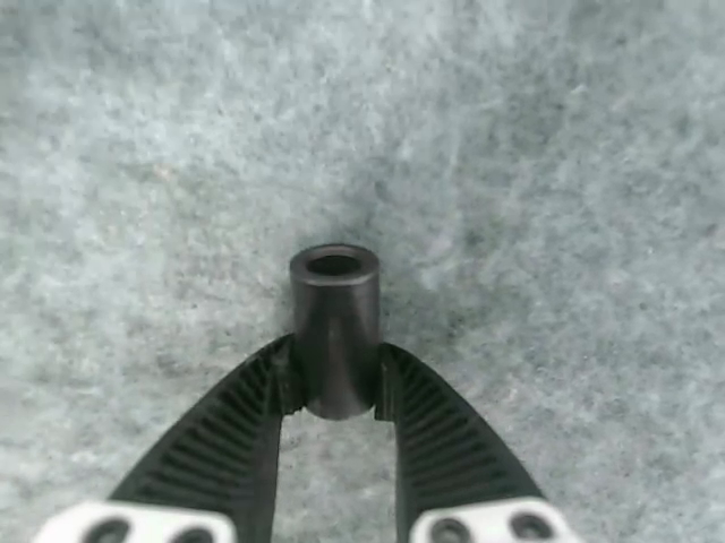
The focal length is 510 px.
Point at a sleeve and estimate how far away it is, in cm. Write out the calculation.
Pixel: (334, 324)
Edge pixels: (333, 243), (340, 418)
Apparent size = √((340 - 333)² + (418 - 243)²) = 175 px
Physical size ≈ 3.9 cm
Distance from the camera = focal length × physical size / apparent size = 510 × 3.9 / 175 = 11.4 cm
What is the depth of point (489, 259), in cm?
11.9
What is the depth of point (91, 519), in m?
0.07
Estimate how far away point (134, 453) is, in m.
0.13
